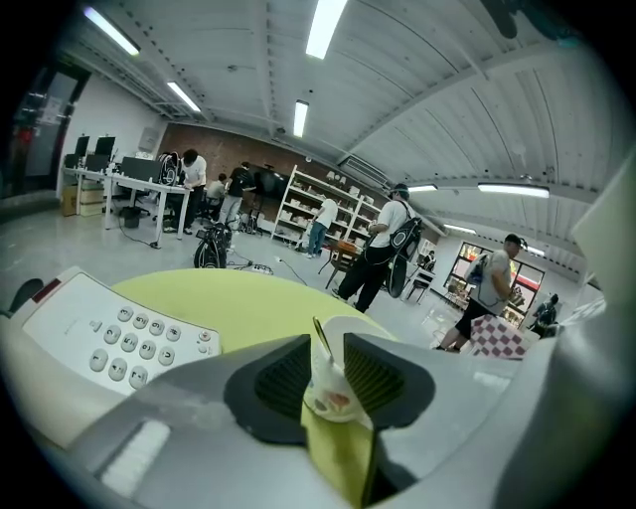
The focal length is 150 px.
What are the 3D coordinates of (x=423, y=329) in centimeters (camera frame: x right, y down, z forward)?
(170.7, 121.4, 204.6)

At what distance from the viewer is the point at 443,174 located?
2399mm

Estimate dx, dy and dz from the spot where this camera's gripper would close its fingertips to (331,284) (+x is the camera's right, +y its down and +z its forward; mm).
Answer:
(176, 427, 2360)

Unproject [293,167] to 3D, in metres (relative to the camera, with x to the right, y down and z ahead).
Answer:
(-0.753, -2.502, 3.835)

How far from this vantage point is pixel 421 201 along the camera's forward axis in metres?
4.145

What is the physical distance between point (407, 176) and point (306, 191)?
2651 millimetres

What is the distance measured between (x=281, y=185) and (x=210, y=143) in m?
2.596

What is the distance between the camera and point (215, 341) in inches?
5.23

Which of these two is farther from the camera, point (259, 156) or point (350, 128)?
point (259, 156)

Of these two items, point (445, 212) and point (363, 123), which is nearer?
point (363, 123)

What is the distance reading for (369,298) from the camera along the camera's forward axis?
1.799 meters

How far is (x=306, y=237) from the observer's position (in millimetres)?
3831

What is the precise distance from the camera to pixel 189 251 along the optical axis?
1.621 metres

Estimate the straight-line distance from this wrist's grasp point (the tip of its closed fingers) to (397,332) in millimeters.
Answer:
2203

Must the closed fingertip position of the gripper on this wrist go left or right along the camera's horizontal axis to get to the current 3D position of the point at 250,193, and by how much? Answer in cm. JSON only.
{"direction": "left", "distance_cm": 191.2}

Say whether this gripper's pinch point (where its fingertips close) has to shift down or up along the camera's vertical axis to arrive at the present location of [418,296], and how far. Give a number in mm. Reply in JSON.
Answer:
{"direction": "down", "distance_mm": 1082}

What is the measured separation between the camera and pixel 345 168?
153.32 inches

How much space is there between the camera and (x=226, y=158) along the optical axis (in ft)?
11.194

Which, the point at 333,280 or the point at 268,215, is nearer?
the point at 333,280

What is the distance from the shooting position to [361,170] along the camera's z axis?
357.1 centimetres

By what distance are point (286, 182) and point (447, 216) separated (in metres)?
4.995

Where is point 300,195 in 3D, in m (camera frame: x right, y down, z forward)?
(-0.545, -1.681, 3.950)

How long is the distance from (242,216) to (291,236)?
135.6 centimetres

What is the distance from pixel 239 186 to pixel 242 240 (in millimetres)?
1139

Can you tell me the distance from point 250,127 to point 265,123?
0.617 metres
